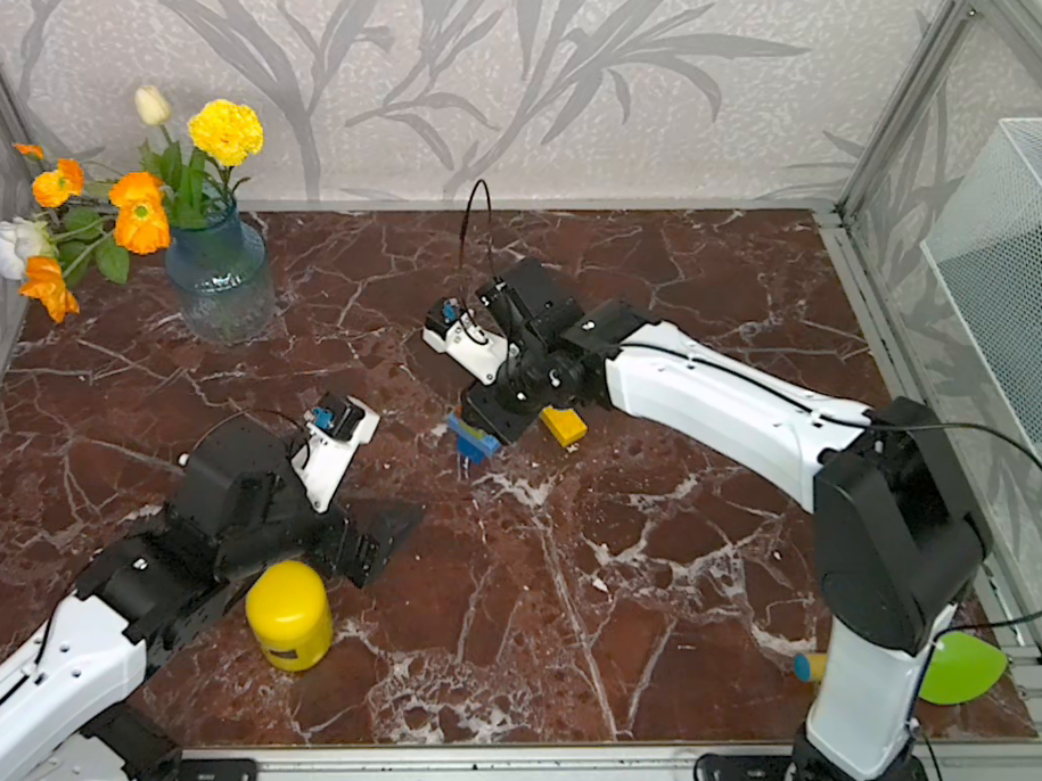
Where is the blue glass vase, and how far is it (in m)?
(223, 285), 0.993 m
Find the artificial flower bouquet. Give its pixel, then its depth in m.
(80, 221), 0.838 m
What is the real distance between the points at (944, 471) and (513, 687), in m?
0.48
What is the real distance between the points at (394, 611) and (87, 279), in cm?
46.7
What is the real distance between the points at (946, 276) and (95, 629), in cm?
87.1
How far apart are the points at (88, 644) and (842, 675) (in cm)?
51.5
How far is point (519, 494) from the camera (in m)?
0.95
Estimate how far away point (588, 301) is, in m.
1.14
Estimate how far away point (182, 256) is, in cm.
99.5
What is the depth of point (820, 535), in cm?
50.3
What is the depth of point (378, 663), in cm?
83.5
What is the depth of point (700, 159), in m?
1.22
